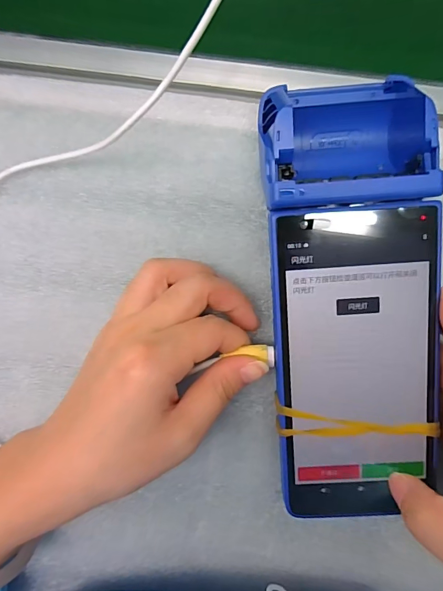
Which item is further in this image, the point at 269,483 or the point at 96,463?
the point at 269,483

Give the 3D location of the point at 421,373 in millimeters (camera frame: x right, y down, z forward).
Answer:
(101, 39, 202)

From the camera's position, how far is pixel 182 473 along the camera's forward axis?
0.237 m

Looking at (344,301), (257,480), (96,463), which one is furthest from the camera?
(257,480)

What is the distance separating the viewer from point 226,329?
199 mm

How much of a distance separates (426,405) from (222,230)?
0.471 feet

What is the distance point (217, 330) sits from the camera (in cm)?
19.5

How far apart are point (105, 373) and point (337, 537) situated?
0.166 meters

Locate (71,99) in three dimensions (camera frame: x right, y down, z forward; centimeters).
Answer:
(-9.0, -11.7, 24.1)

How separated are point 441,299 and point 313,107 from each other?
120 millimetres

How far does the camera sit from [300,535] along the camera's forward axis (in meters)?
0.230

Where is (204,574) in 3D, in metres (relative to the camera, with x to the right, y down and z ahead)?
(-0.010, 0.161, 0.231)

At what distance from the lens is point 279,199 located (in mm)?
186

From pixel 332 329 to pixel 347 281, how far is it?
25mm

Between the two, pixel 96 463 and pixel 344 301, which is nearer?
pixel 96 463

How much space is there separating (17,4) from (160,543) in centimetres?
61.6

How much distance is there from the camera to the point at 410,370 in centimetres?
20.3

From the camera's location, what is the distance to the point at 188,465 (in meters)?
0.236

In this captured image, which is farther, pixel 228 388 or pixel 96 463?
pixel 228 388

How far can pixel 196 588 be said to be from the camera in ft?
0.762

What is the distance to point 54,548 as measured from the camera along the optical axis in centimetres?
23.4

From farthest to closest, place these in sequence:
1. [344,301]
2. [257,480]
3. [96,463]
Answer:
1. [257,480]
2. [344,301]
3. [96,463]

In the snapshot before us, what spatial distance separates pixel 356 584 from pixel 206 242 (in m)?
0.216
